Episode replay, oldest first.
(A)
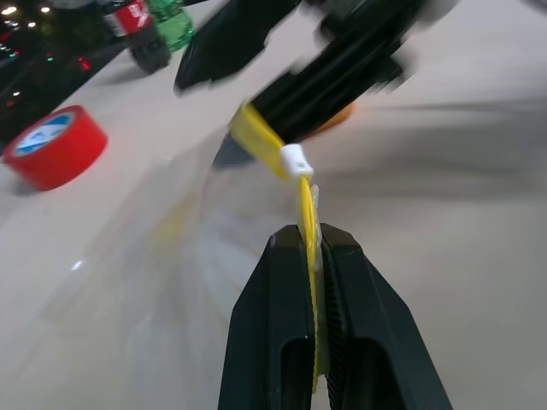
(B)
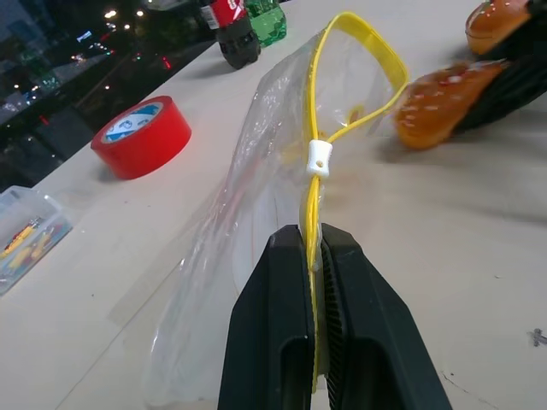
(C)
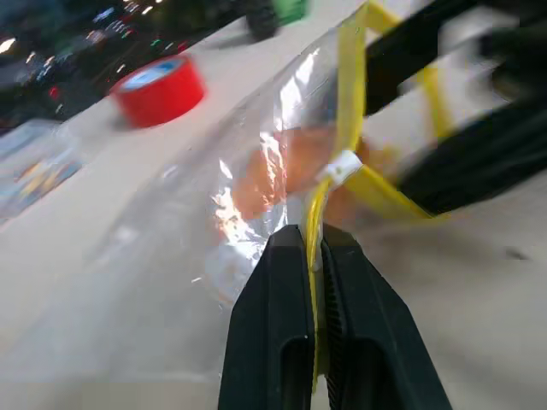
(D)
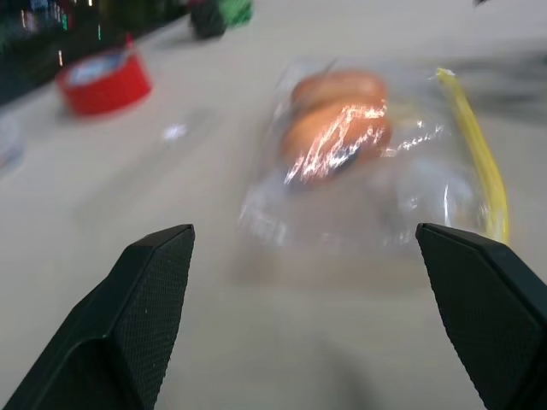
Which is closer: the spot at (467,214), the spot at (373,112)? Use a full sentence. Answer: Between the spot at (467,214) and the spot at (373,112), the one closer to the camera is the spot at (467,214).
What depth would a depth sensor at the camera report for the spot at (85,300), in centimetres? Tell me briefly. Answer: The spot at (85,300) is at a depth of 6.2 centimeters.
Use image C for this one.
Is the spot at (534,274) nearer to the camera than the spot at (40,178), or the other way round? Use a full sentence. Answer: Looking at the spot at (40,178) and the spot at (534,274), what sits nearer the lens is the spot at (534,274).
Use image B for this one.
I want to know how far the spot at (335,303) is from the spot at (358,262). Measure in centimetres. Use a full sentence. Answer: Taking depth into account, the spot at (335,303) and the spot at (358,262) are 1.2 centimeters apart.
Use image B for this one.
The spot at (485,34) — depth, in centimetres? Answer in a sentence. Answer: The distance from the camera to the spot at (485,34) comes out to 26.4 centimeters.
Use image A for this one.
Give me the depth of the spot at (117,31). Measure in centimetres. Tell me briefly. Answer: The depth of the spot at (117,31) is 47.0 centimeters.
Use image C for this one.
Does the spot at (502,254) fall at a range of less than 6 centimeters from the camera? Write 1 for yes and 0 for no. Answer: 0
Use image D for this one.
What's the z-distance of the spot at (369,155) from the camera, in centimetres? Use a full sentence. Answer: Seen from the camera, the spot at (369,155) lies at a depth of 20.2 centimeters.
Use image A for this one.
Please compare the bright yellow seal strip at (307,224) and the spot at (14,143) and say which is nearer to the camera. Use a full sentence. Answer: For the bright yellow seal strip at (307,224) versus the spot at (14,143), closer to the camera is the bright yellow seal strip at (307,224).
